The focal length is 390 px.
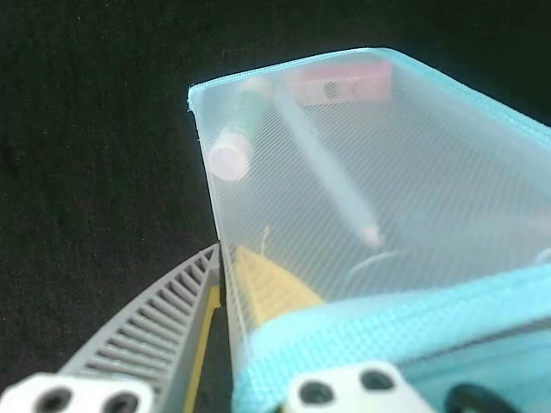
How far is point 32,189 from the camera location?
0.909ft

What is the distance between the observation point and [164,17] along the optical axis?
30.3 centimetres

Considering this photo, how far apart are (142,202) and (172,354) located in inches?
7.74

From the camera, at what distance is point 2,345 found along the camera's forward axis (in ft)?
0.924

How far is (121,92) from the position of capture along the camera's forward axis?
11.89 inches

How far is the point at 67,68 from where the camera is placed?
0.309m

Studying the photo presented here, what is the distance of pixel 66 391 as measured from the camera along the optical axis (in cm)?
6.9

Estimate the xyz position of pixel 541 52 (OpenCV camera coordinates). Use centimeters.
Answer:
(18.1, -10.4, 26.3)

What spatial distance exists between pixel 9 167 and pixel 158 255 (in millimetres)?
126

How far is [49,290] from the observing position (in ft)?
0.904

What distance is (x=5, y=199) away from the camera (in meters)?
0.277

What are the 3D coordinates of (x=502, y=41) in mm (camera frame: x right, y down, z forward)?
(155, -111, 265)

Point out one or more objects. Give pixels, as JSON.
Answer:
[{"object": "white-capped stick", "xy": [237, 138]}, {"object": "pink block", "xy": [340, 86]}, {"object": "pouch", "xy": [387, 172]}, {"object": "teal zip band", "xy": [387, 318]}, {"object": "pale pen", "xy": [327, 169]}]

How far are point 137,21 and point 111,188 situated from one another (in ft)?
0.446

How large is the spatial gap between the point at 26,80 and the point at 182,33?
5.14 inches
